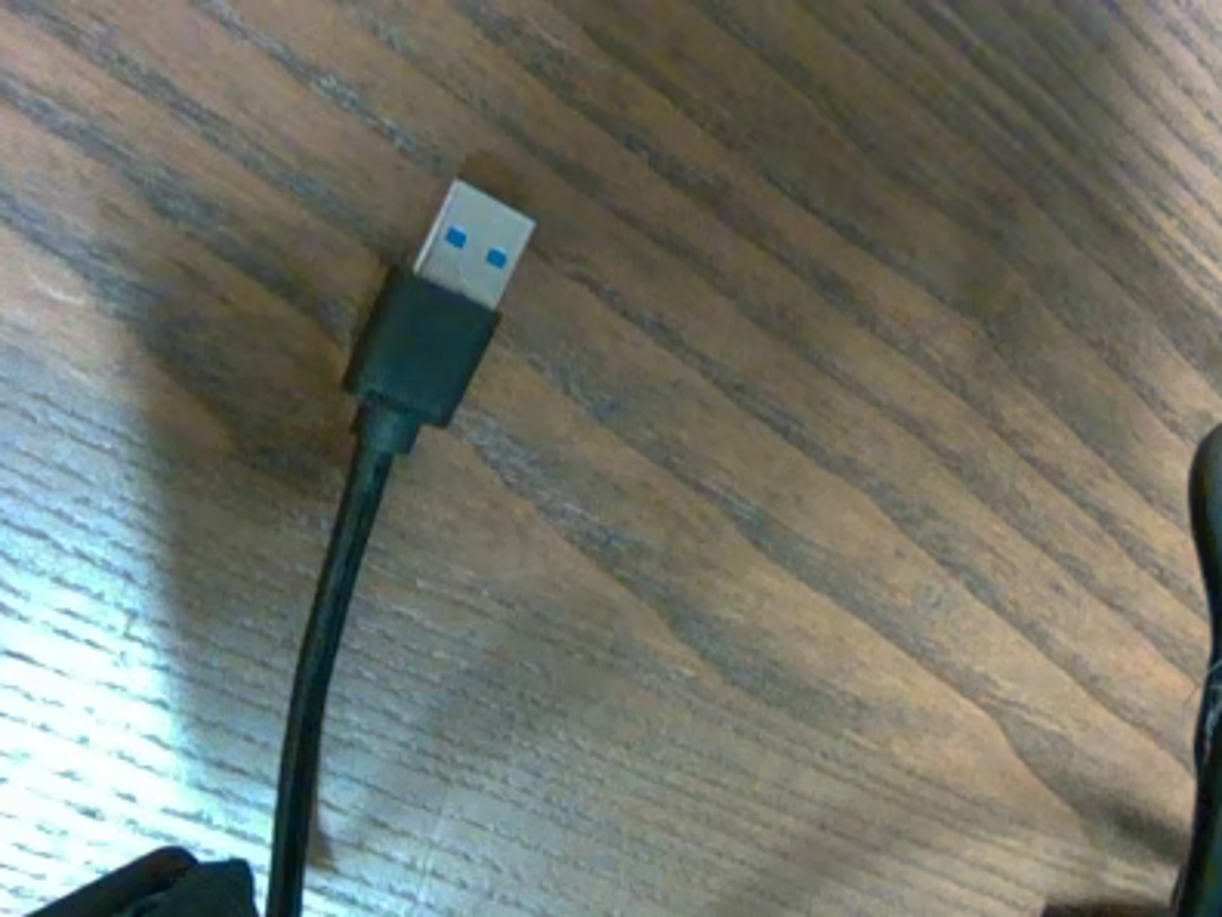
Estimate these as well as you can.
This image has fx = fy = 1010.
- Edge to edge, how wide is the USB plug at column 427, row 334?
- 0.6 inches
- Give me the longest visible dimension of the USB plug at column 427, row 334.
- 1.3 inches
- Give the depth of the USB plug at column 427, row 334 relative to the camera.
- 5.0 inches
